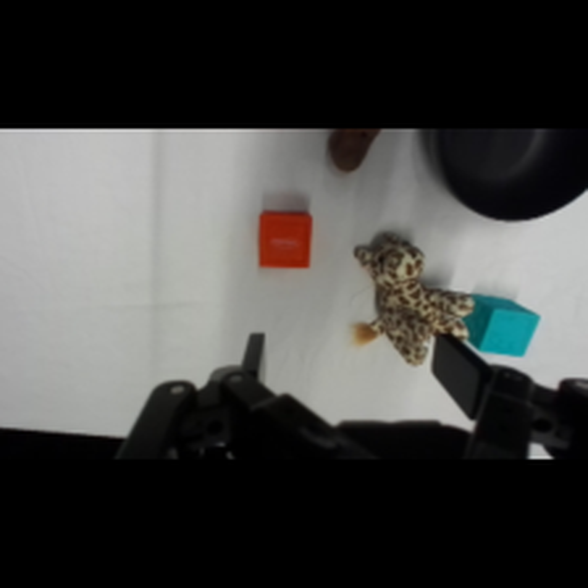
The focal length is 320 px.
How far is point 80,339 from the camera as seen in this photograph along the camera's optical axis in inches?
16.95

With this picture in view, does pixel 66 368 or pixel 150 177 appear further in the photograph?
pixel 66 368

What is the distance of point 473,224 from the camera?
15.01 inches

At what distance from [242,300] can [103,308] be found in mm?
183

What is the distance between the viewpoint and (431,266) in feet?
1.304

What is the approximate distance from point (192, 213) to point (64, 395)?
332 millimetres

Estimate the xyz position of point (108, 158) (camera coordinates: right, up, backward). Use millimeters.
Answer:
(-209, 157, -357)

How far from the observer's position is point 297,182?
1.198ft

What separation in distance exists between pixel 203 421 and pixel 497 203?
382 millimetres

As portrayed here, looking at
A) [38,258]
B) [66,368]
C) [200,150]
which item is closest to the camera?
[200,150]

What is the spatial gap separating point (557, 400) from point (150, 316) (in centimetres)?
41.9

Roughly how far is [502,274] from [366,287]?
172mm

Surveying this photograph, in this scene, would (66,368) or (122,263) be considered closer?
(122,263)

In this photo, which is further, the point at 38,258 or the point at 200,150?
the point at 38,258

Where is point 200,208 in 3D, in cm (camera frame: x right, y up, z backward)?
(-11.1, 10.6, -37.4)

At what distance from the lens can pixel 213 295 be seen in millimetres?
409

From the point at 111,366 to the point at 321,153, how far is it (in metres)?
0.395

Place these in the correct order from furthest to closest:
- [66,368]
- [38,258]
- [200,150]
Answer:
1. [66,368]
2. [38,258]
3. [200,150]

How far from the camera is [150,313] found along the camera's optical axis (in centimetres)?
41.8

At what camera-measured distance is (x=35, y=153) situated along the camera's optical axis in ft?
1.165

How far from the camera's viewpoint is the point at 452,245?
1.277 feet

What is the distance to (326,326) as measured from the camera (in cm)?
42.4

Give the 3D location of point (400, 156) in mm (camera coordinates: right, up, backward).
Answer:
(118, 160, -357)
